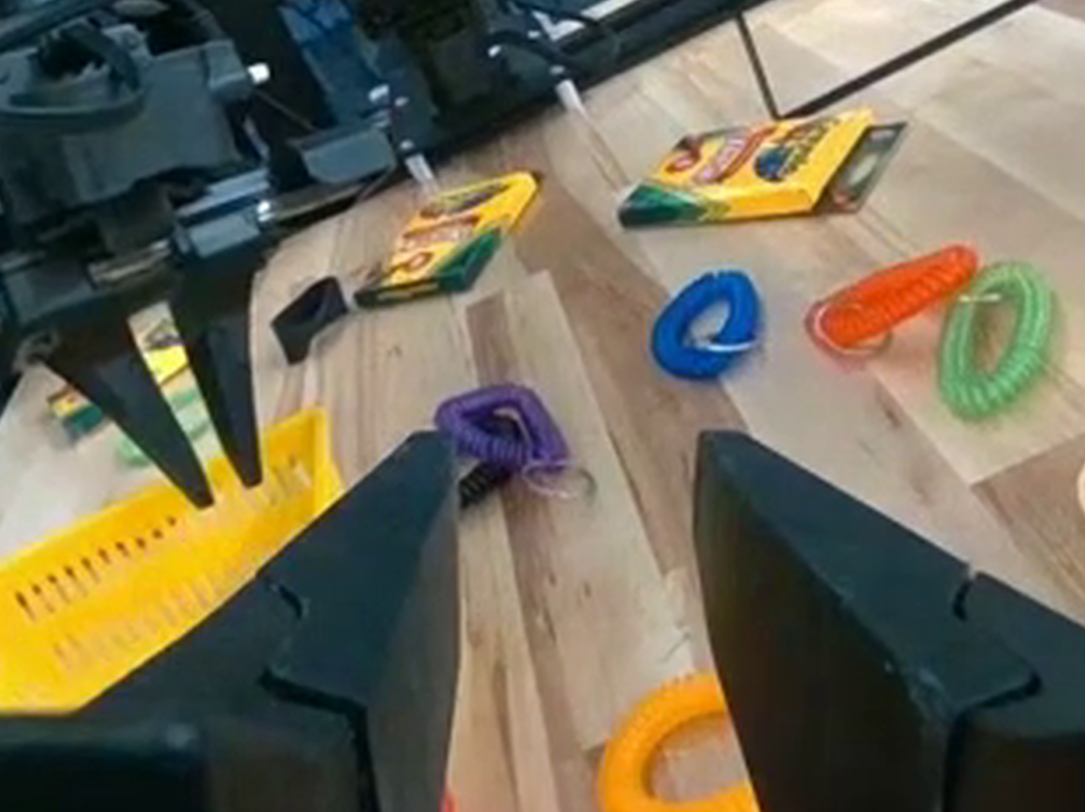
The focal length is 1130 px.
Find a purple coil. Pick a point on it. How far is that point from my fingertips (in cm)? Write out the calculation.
Where the fingertips would meet: at (610, 474), depth ≈ 10.9 cm
Purple coil: at (502, 428), depth ≈ 41.9 cm
Ahead = object depth - fingertip depth = 41.9 - 10.9 = 31.0 cm
Right of the fingertips ≈ -1.0 cm
Down from the fingertips ≈ 3.6 cm
Straight-line distance = √(ahead² + right² + down²) = √(31.0² + (-1.0)² + 3.6²) = 31.2 cm
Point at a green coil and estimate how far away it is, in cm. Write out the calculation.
Pixel: (992, 386)
Edge pixels: (941, 334), (1052, 349)
Apparent size = √((1052 - 941)² + (349 - 334)²) = 112 px
Actual size ≈ 3.2 cm
Distance from the camera = focal length × actual size / apparent size = 1130 × 3.2 / 112 = 32.3 cm
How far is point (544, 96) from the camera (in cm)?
73.3
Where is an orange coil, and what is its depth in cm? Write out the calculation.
Pixel: (922, 281)
Edge pixels: (812, 338), (975, 257)
Apparent size = √((975 - 812)² + (338 - 257)²) = 182 px
Actual size ≈ 5.9 cm
Distance from the camera = focal length × actual size / apparent size = 1130 × 5.9 / 182 = 36.6 cm
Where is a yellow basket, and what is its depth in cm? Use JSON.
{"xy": [89, 603], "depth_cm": 40.4}
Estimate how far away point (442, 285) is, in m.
0.568
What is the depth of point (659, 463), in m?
0.376
